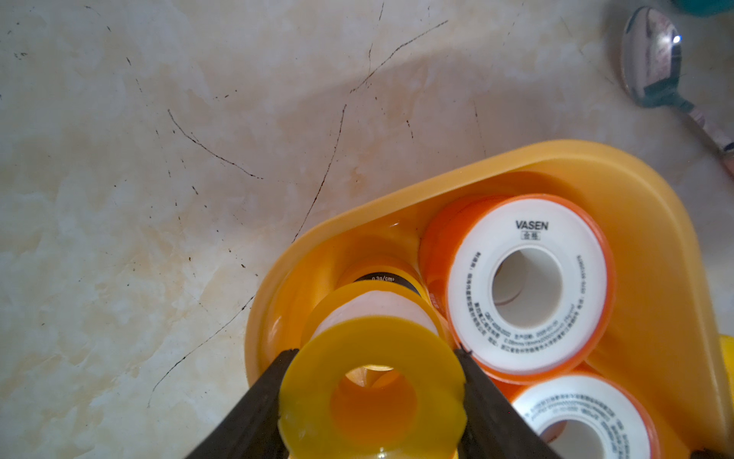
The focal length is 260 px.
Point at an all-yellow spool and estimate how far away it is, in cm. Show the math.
Pixel: (373, 342)
Endpoints: (281, 387), (463, 387)
Size in the image = 463 − 281 = 182 px
Actual size ≈ 5.2 cm
Distance from the camera = focal length × actual size / size in the image = 260 × 5.2 / 182 = 7.4 cm
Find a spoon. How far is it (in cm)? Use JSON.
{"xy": [651, 59], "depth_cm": 13.0}
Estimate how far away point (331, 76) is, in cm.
13.8
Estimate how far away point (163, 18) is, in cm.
13.6
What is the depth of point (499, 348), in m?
0.099
